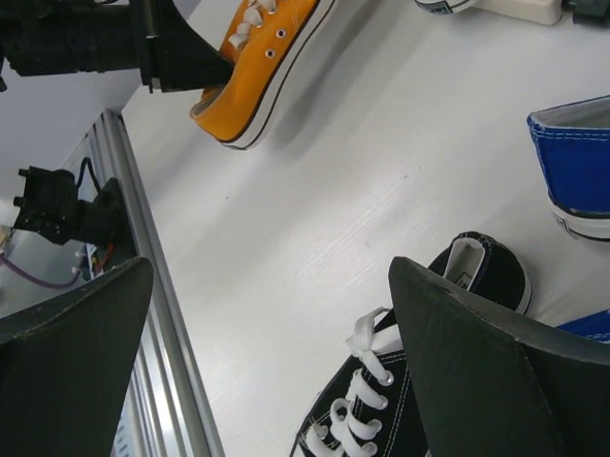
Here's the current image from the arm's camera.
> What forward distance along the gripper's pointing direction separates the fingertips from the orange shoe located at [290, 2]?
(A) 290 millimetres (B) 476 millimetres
(A) 290 millimetres
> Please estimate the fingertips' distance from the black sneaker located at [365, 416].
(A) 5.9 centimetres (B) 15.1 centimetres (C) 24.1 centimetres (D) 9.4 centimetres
(B) 15.1 centimetres
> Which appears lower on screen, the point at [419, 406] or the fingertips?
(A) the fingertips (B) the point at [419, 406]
(B) the point at [419, 406]
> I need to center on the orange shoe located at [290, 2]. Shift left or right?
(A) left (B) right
(B) right
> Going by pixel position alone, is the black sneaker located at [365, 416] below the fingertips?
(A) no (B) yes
(B) yes
